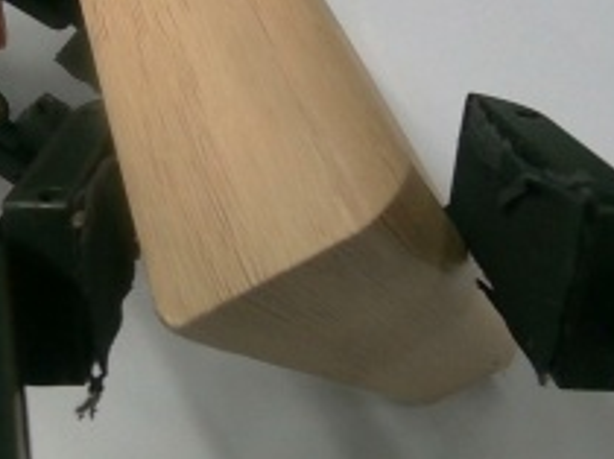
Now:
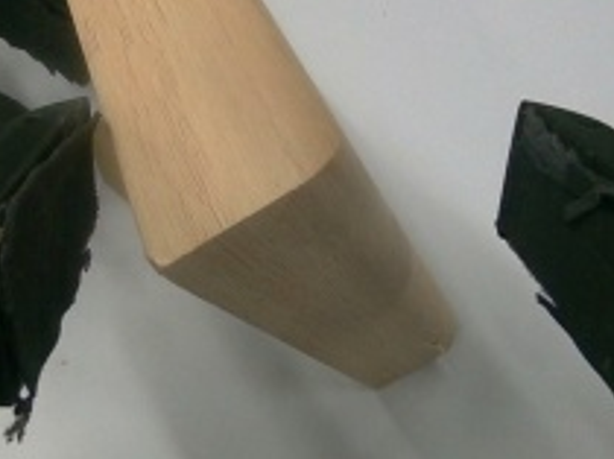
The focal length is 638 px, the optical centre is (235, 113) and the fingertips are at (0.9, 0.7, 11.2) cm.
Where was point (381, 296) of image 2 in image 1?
[438, 328]
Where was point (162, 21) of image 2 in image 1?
[182, 6]
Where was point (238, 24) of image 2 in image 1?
[276, 12]
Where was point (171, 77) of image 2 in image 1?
[191, 78]
